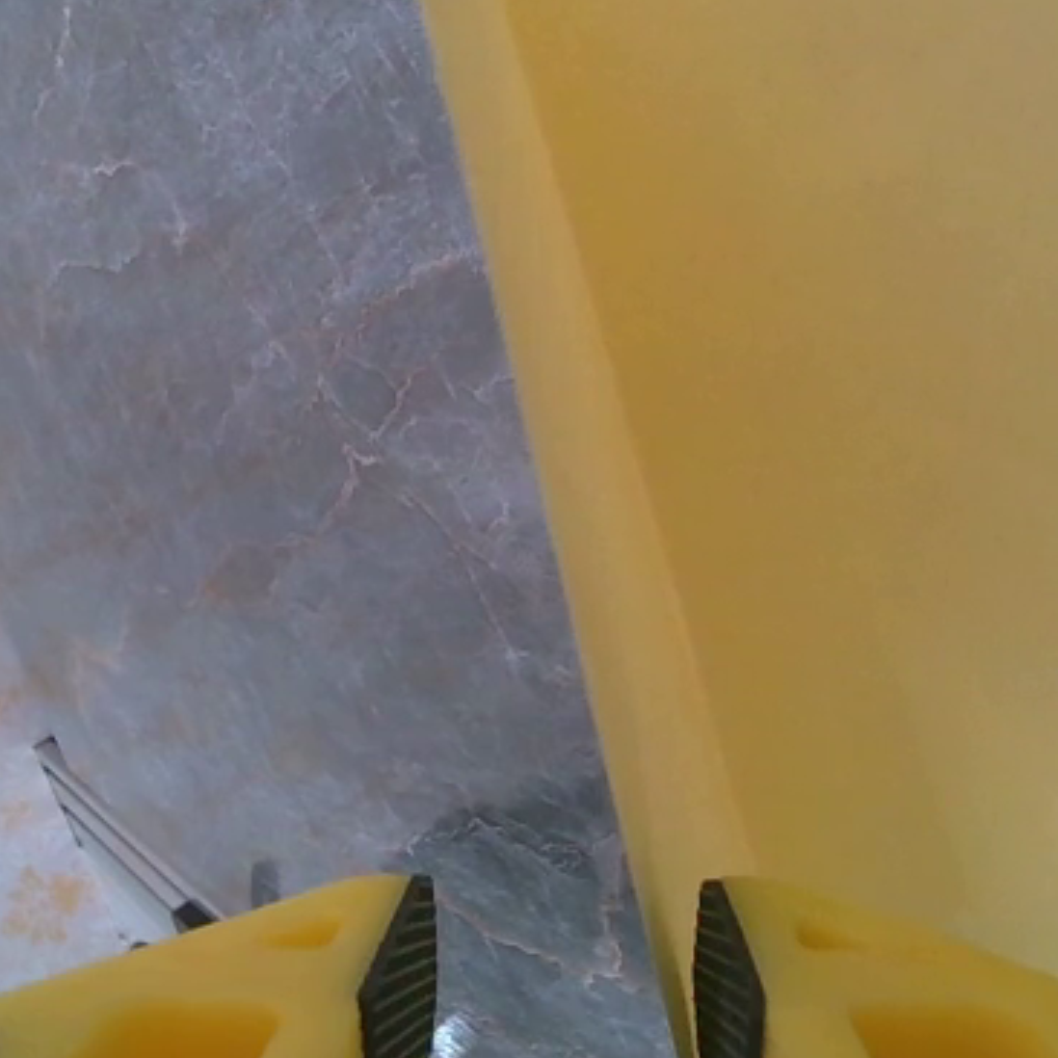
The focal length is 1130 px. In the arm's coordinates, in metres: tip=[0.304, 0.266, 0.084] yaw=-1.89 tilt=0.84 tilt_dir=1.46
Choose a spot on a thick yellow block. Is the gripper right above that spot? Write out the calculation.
Thick yellow block: at (935, 166)
Where the gripper would land: (985, 585)
Gap right in the picture ≈ -0.016 m
Gap up in the picture ≈ 0.045 m
Picture right, in the arm's axes = (cos(yaw), sin(yaw)) = (cos(-1.89), sin(-1.89)) = (-0.314, -0.949)
Picture up, in the arm's axes = (-sin(yaw), cos(yaw)) = (0.949, -0.314)
Move = gap right · picture right + gap up · picture up = -0.016 · (-0.314, -0.949) + 0.045 · (0.949, -0.314) = (0.048, 0.001) m
Target = tip + move = (0.304, 0.266) + (0.048, 0.001) = (0.352, 0.267) m
Distance to move = √(0.048² + 0.001²) = 0.048 m
Lined up (within 0.02 m)? 0.048 ≥ 0.02, so no
